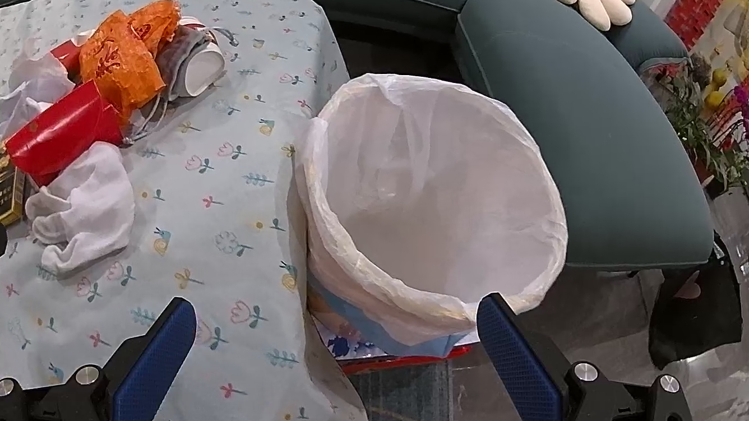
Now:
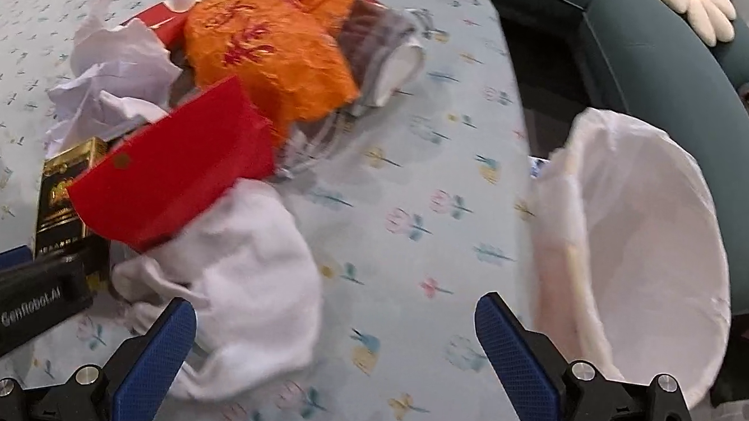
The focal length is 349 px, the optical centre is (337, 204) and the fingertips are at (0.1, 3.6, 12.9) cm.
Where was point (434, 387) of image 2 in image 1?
[205, 265]
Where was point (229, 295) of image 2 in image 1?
[81, 200]
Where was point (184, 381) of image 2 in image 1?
[54, 257]
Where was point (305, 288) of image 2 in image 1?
[122, 194]
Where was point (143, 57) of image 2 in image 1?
[52, 76]
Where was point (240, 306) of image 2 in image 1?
[86, 205]
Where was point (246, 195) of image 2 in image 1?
[95, 147]
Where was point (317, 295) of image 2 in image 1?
[131, 200]
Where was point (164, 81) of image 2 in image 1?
[64, 91]
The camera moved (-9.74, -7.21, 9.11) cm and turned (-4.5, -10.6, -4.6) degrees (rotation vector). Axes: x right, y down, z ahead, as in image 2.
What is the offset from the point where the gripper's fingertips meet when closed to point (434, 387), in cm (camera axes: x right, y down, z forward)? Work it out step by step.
In image 1: (205, 265)
Lens distortion: too large to triangulate
Depth ≈ 15.0 cm
Right of the camera ≈ 4.7 cm
Down from the camera ≈ 9.0 cm
Offset = (right, down, depth) - fingertips = (4.7, 9.0, 15.0) - (0.1, 3.6, 12.9) = (4.6, 5.4, 2.1) cm
Between the fingers? no
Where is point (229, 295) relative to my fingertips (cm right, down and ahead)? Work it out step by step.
In image 1: (81, 200)
Lens distortion: too large to triangulate
Depth ≈ 14.0 cm
Right of the camera ≈ -4.6 cm
Down from the camera ≈ 3.9 cm
Offset = (right, down, depth) - fingertips = (-4.6, 3.9, 14.0) - (0.1, 3.6, 12.9) = (-4.7, 0.3, 1.1) cm
Between the fingers? maybe
